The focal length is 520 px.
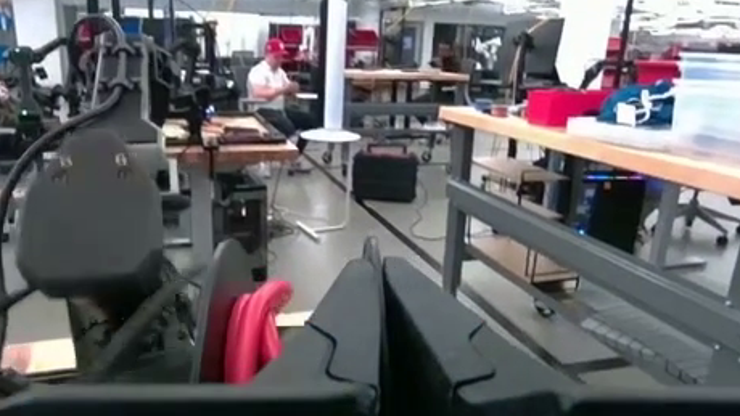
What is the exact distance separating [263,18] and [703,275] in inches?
162.40

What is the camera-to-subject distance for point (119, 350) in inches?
10.07

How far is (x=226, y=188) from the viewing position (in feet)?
8.70

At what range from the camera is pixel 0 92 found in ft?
9.05

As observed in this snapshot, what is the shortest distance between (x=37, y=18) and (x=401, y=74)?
362.3 cm

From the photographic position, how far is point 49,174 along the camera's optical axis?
0.23 meters

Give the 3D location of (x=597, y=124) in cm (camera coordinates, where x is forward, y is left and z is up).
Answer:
(142.1, -59.9, 22.3)

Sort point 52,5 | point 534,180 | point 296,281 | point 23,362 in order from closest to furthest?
point 23,362 < point 534,180 < point 296,281 < point 52,5

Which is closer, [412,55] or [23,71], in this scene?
[23,71]

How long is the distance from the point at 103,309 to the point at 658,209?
3.54 meters

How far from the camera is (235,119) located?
264.2 centimetres

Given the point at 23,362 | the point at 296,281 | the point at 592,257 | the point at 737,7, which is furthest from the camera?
the point at 737,7

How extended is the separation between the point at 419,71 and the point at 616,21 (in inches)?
72.07

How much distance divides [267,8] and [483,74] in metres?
2.28

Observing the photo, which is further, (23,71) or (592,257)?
(23,71)

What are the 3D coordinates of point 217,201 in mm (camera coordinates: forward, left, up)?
(2569, 771, 33)

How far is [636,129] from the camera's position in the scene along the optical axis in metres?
1.34

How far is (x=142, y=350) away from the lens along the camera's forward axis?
266 millimetres

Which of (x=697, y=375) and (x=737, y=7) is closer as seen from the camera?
(x=697, y=375)

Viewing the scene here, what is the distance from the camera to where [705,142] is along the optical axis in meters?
1.20

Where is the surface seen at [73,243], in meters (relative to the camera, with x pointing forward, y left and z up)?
(0.217, 0.130, -0.016)

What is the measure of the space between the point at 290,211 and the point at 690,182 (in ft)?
10.30

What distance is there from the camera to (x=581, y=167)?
2.18 metres
